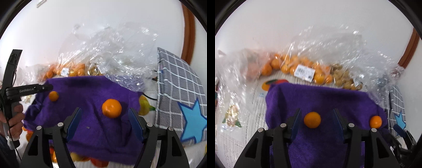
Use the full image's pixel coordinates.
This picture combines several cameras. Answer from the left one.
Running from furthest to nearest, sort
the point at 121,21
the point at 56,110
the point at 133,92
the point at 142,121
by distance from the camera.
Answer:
the point at 121,21 → the point at 56,110 → the point at 133,92 → the point at 142,121

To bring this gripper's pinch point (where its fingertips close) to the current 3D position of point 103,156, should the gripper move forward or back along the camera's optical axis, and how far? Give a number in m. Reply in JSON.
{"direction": "back", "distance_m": 0.031}

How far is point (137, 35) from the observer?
0.481 ft

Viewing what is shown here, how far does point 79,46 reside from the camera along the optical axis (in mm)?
305

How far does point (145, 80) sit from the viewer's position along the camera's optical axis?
0.609 feet

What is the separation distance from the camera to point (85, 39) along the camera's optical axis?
28.5cm

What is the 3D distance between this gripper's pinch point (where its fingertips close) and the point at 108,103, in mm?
35

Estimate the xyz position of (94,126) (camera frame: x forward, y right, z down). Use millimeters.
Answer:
(163, -23, 85)

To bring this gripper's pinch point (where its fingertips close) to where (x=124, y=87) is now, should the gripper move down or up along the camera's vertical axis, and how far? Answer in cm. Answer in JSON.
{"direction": "up", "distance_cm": 3.8}

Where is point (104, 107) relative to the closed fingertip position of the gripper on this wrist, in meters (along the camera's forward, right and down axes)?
(0.035, -0.002, 0.005)

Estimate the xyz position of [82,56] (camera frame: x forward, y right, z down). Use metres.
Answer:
(0.316, -0.097, -0.138)

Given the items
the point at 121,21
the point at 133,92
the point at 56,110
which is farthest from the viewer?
the point at 121,21

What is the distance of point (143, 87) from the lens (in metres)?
0.17

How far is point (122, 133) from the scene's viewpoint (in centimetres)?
14.2

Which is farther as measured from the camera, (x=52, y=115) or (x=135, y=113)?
(x=52, y=115)

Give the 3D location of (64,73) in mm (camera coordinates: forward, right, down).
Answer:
(322, -183, -65)

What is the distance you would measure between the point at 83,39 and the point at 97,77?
7.59 inches

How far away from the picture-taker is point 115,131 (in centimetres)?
14.9

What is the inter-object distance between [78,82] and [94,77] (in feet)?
0.20

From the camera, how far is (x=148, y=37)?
13.7 cm

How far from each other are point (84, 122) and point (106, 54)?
220mm

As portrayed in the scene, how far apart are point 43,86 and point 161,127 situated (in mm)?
282

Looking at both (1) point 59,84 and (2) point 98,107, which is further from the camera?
(1) point 59,84

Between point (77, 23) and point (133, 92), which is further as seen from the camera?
point (77, 23)

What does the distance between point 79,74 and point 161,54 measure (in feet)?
1.06

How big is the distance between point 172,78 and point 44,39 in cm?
63.6

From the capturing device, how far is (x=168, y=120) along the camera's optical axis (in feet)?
0.41
